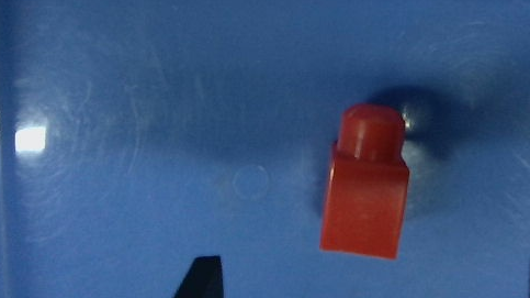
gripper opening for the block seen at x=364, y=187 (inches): 1
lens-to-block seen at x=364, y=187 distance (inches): 7
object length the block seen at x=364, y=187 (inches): 2
